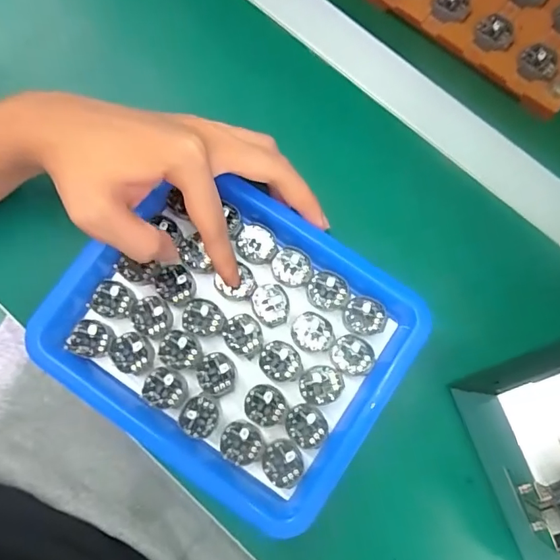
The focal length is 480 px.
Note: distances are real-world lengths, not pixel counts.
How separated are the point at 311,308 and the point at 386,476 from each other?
6.74 inches

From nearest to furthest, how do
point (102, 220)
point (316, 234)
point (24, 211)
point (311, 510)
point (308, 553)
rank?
1. point (102, 220)
2. point (311, 510)
3. point (316, 234)
4. point (24, 211)
5. point (308, 553)

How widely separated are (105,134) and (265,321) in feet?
0.492

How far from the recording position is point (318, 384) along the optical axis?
310 millimetres

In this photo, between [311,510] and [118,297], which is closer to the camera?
[311,510]

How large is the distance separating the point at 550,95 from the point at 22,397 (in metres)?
0.487

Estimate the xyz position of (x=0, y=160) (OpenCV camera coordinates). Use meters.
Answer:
(-0.162, -0.069, 0.276)

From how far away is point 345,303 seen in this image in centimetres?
31.8

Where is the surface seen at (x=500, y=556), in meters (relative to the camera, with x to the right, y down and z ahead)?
(0.145, 0.182, 0.313)

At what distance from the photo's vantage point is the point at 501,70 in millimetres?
360

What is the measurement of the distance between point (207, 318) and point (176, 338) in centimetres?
2.5

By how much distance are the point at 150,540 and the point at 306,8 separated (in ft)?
1.471

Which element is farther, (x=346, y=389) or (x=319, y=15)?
(x=319, y=15)

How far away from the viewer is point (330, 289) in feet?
1.046

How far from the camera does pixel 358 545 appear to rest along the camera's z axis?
0.395 m

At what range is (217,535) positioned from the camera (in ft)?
1.341

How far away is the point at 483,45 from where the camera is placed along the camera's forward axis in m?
0.363

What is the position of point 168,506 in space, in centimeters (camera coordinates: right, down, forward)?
(-9.5, 19.3, 40.5)

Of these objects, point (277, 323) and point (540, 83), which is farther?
point (540, 83)

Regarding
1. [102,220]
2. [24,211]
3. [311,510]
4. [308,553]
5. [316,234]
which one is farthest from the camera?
[308,553]

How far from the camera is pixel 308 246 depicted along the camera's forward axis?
0.323 meters

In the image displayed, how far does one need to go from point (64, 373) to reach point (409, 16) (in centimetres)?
37.1

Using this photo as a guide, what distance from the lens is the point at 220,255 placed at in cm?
29.8
